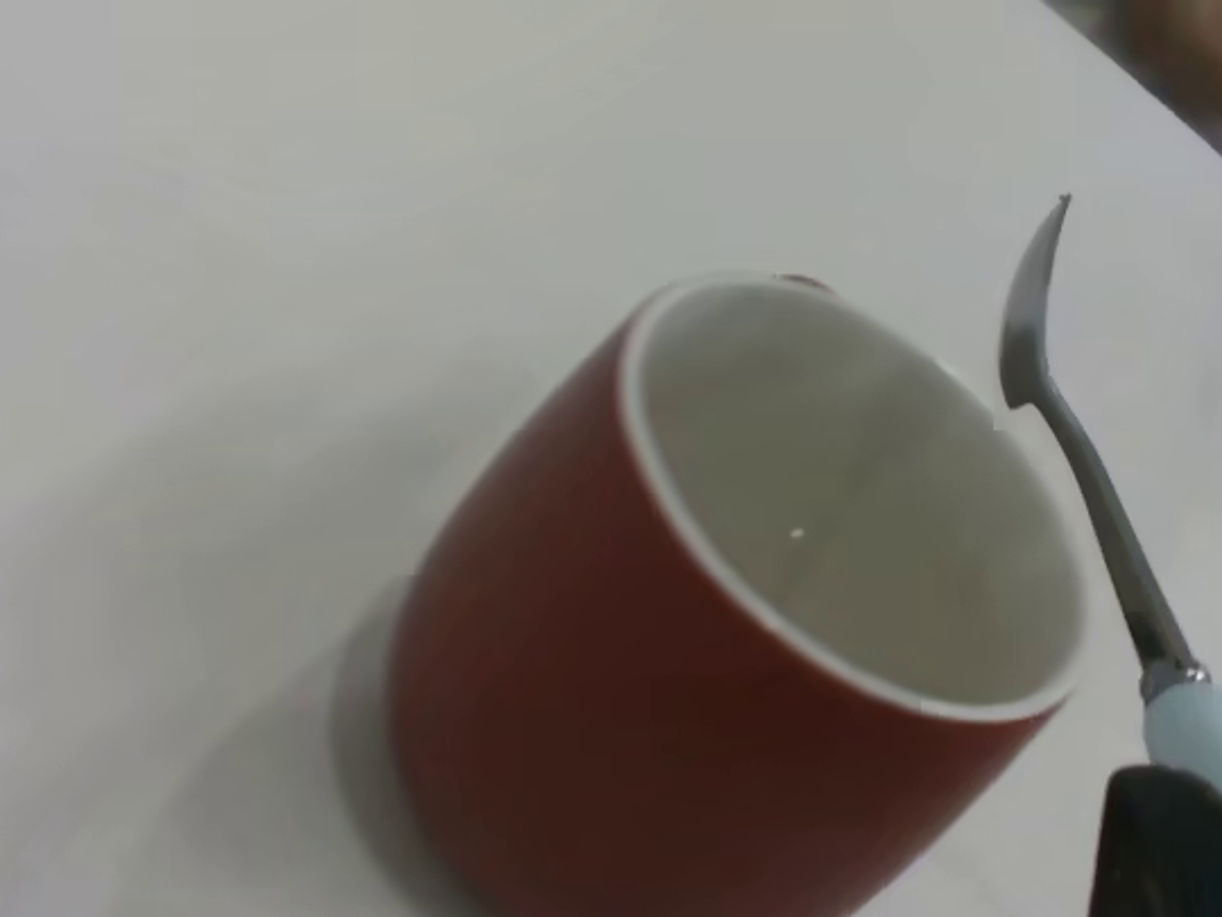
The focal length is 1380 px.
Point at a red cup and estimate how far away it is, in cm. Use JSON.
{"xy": [752, 607], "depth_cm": 16.3}
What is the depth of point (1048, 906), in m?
0.291
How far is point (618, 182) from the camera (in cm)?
36.1
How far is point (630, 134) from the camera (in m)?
0.378
